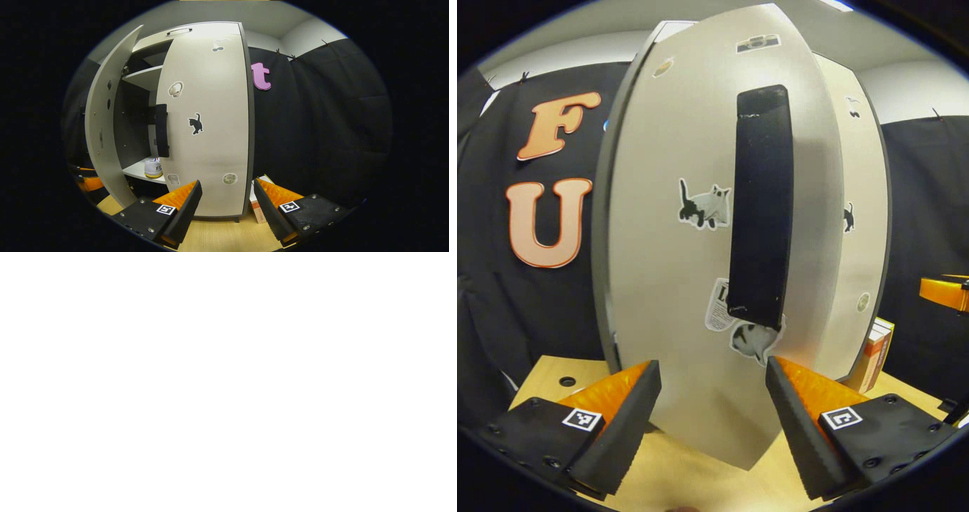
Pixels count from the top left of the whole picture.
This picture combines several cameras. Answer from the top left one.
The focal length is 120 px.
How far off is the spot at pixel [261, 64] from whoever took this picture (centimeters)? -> 82.7 cm
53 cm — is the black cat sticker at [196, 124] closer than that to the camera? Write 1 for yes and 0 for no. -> 1
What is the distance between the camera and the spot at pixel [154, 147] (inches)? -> 24.7 in
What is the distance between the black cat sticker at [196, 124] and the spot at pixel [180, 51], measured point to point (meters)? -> 0.285 m
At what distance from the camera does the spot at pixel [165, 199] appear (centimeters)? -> 8.4 cm
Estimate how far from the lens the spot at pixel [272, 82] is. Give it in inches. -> 32.6 in
